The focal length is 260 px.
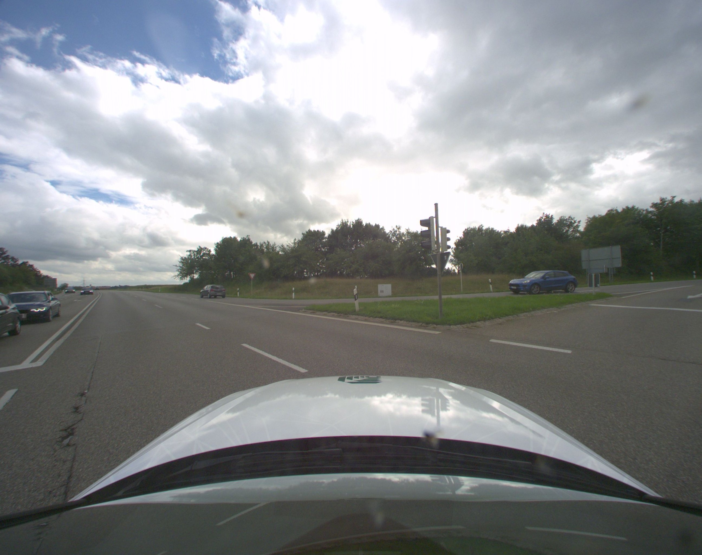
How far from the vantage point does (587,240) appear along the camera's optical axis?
122 feet

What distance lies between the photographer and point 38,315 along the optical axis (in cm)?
1173

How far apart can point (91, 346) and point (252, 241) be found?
174 feet

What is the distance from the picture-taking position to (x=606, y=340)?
575 cm

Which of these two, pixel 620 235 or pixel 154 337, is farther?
pixel 620 235

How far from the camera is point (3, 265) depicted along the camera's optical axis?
48.6 meters

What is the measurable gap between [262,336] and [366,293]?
2015 centimetres

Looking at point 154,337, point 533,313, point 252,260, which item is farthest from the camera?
point 252,260

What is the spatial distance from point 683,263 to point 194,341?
6839 cm

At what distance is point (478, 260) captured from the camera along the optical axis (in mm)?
41087

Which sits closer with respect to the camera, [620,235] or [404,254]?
[404,254]

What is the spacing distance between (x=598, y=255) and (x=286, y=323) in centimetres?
3542

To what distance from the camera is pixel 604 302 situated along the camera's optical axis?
12.8m

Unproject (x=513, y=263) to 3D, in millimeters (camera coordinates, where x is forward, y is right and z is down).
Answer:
(33895, 20382, -1535)

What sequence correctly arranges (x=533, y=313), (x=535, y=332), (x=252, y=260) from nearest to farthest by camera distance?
1. (x=535, y=332)
2. (x=533, y=313)
3. (x=252, y=260)

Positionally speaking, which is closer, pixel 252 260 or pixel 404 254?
pixel 404 254

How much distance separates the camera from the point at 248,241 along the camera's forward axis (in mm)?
55545

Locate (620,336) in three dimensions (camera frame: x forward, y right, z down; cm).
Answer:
(608, 614, 138)

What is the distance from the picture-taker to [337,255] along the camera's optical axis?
51.1 m

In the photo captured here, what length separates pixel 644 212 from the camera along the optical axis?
43.2 meters

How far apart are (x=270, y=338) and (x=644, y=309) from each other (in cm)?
1368

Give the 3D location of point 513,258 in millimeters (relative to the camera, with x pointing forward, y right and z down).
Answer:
(33323, 20029, -2117)

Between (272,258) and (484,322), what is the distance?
3983 centimetres
